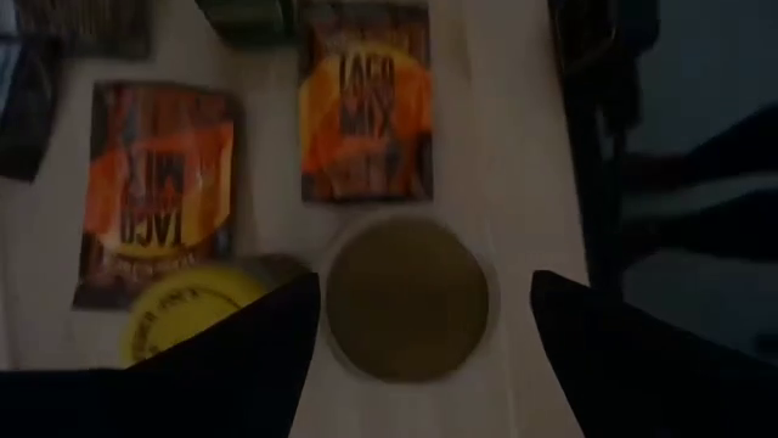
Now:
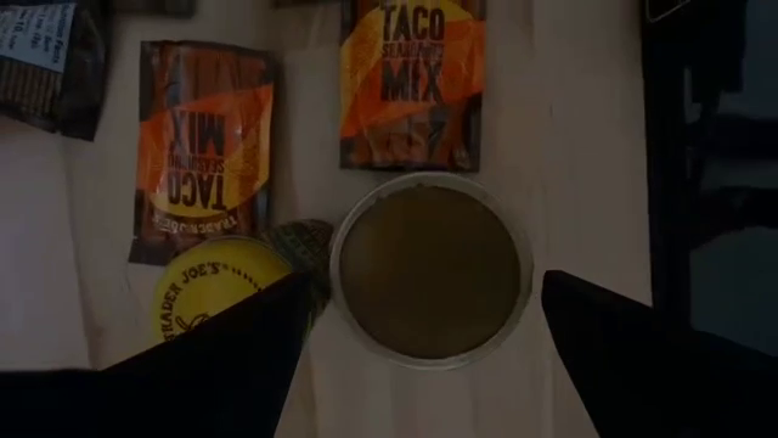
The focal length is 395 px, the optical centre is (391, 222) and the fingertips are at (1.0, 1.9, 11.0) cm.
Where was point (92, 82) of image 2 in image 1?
[37, 120]
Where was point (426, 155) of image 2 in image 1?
[384, 186]
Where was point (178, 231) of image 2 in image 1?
[130, 272]
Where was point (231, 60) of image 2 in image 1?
[190, 100]
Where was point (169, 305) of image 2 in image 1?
[143, 335]
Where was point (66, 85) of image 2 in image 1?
[6, 123]
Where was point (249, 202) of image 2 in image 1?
[210, 238]
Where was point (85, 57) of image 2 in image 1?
[30, 96]
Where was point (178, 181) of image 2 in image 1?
[132, 220]
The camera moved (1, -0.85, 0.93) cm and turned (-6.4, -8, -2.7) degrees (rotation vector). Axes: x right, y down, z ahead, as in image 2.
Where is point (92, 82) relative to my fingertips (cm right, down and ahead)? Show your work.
In image 1: (37, 120)
Lens distortion: small
Corrected for the turn = (37, 120) rotated by (6.4, 8, 2.7) degrees = (121, 70)
Disparity in x = 121 - 92 = 29 px
Pixels from centre = 121 - 391 = -270 px
Depth = (focal length · move right - pixels from centre · move ahead) / disparity = (395 · 1 - (-270) · 0.93) / 29 = (395 - (-251.1)) / 29 = 646.1 / 29 = 22.3 cm
Right of the camera ≈ -17.1 cm
Down from the camera ≈ -8.0 cm
From the fingertips = (right, down, depth) - fingertips = (-17.1, -8.0, 22.3) - (1.0, 1.9, 11.0) = (-18.1, -9.9, 11.3) cm
Between the fingers? no
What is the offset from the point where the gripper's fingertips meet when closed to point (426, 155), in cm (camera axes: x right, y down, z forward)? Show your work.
In image 1: (384, 186)
Lens distortion: small
Corrected for the turn = (384, 186) rotated by (6.4, 8, 2.7) degrees = (443, 141)
Disparity in x = 443 - 426 = 17 px
Pixels from centre = 443 - 391 = 52 px
Depth = (focal length · move right - pixels from centre · move ahead) / disparity = (395 · 1 - 52 · 0.93) / 17 = (395 - 48.36) / 17 = 346.64 / 17 = 20.4 cm
Right of the camera = (x - centre x) · depth / focal length = (426 - 391) · 20.4 / 395 = 1.8 cm
Down from the camera = (y - centre y) · depth / focal length = (155 - 222) · 20.4 / 395 = -3.5 cm
From the fingertips = (right, down, depth) - fingertips = (1.8, -3.5, 20.4) - (1.0, 1.9, 11.0) = (0.8, -5.4, 9.4) cm
Between the fingers? no
